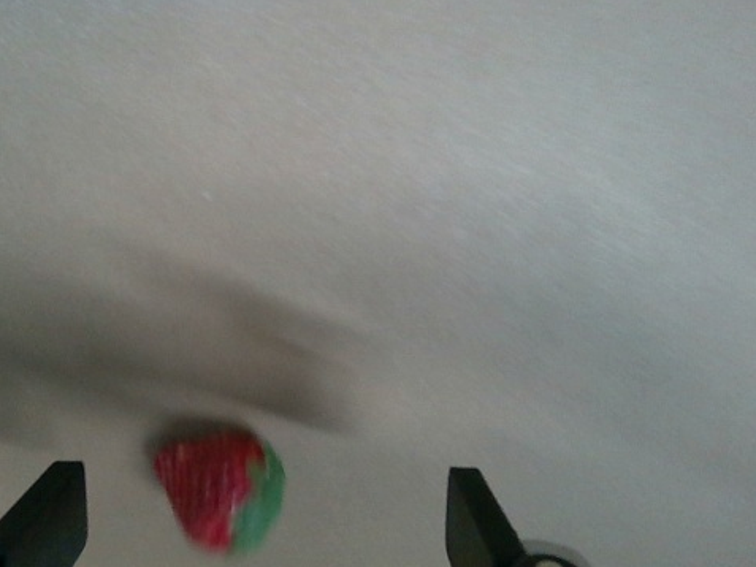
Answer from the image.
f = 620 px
Planning a pinch grasp on the strawberry: how wide is it? Round it. Spell it out.

Three centimetres.

